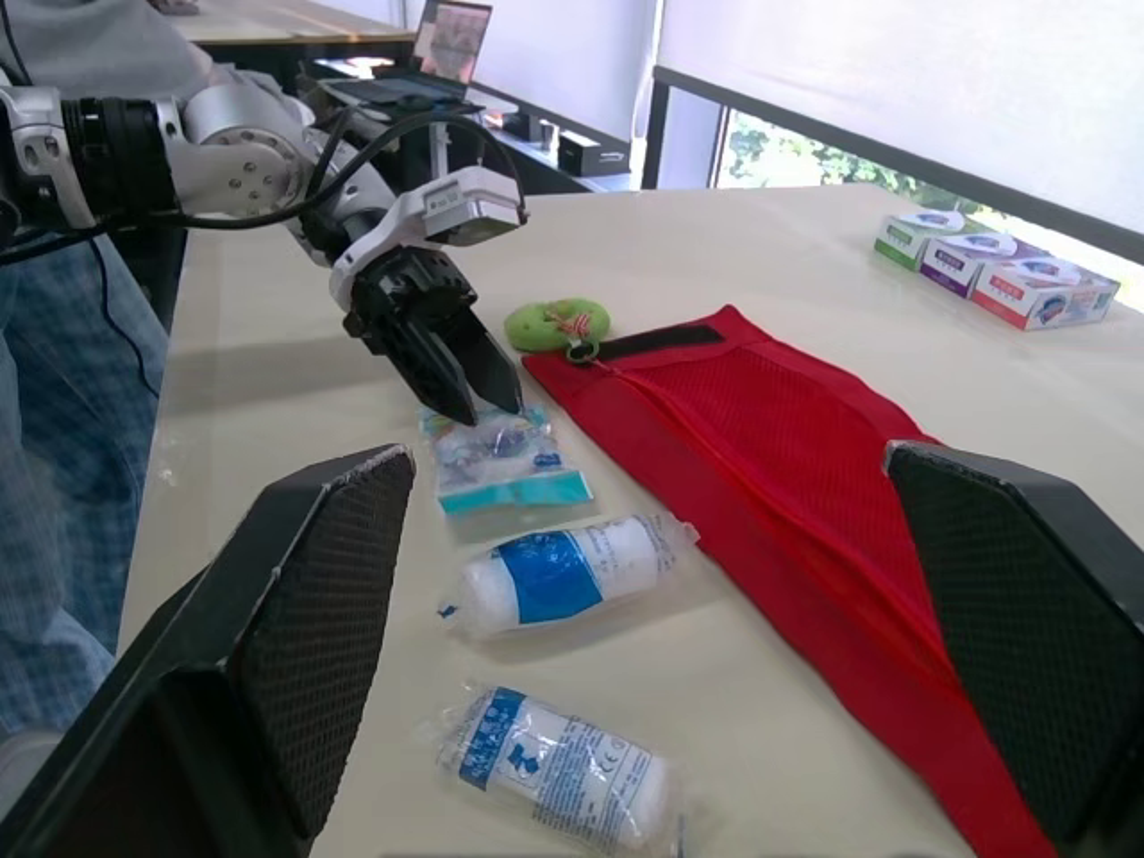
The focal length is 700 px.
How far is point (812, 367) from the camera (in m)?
0.45
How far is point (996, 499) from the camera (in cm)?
7.5
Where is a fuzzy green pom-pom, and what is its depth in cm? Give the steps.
Location: (556, 322)
Edges: (504, 333), (611, 318)
Size in the image = sqrt((611 - 504)**2 + (333 - 318)**2) = 108 px
Real size ~ 7.5 cm
Distance from the camera = focal length * real size / size in the image = 700 * 7.5 / 108 = 48.6 cm
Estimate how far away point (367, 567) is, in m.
0.08
